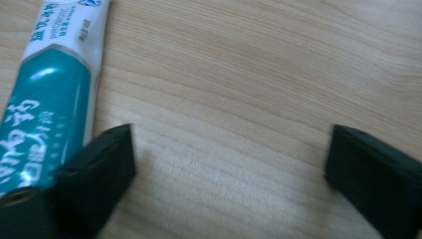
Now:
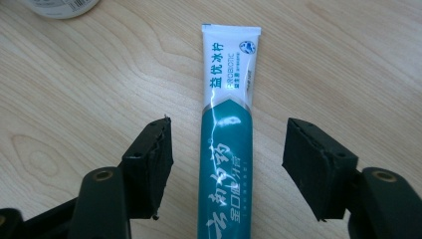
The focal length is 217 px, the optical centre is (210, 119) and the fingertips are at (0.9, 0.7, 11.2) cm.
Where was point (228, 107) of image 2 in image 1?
[48, 57]
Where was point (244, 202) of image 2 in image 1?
[49, 171]
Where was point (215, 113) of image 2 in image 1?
[28, 66]
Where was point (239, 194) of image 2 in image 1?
[41, 160]
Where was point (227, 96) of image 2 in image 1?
[47, 46]
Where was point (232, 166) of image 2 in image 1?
[37, 124]
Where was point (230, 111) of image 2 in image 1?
[49, 60]
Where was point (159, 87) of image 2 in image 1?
out of view
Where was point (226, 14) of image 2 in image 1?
out of view
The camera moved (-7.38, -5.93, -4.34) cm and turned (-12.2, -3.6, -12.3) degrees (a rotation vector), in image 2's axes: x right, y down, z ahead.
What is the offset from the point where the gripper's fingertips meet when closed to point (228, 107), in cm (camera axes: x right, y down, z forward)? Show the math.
Same point in image 1: (48, 57)
Lens distortion: small
Without the rotation = (48, 57) rotated by (12.2, 3.6, 12.3) degrees = (75, -28)
Parallax in x = 75 - 228 = -153 px
Pixels from centre = 75 - 210 = -135 px
Depth = (focal length * move right - pixels from centre * move ahead) / parallax = (217 * (-7.38) - (-135) * (-4.34)) / (-153) = (-1601.46 - 585.9) / (-153) = -2187.36 / (-153) = 14.3 cm
Right of the camera = (x - centre x) * depth / focal length = (228 - 210) * 14.3 / 217 = 1.2 cm
Down from the camera = (y - centre y) * depth / focal length = (107 - 119) * 14.3 / 217 = -0.8 cm
Offset = (right, down, depth) - fingertips = (1.2, -0.8, 14.3) - (0.9, 0.7, 11.2) = (0.3, -1.5, 3.1) cm
Is that point where the fingertips would close? no
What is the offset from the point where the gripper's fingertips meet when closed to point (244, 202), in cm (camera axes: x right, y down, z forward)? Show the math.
Same point in image 1: (49, 171)
Lens distortion: small
Without the rotation = (49, 171) rotated by (12.2, 3.6, 12.3) degrees = (69, 91)
Parallax in x = 69 - 244 = -175 px
Pixels from centre = 69 - 210 = -141 px
Depth = (focal length * move right - pixels from centre * move ahead) / parallax = (217 * (-7.38) - (-141) * (-4.34)) / (-175) = (-1601.46 - 611.94) / (-175) = -2213.4 / (-175) = 12.6 cm
Right of the camera = (x - centre x) * depth / focal length = (244 - 210) * 12.6 / 217 = 2.0 cm
Down from the camera = (y - centre y) * depth / focal length = (202 - 119) * 12.6 / 217 = 4.8 cm
Offset = (right, down, depth) - fingertips = (2.0, 4.8, 12.6) - (0.9, 0.7, 11.2) = (1.1, 4.1, 1.4) cm
Is that point where the fingertips would close? no
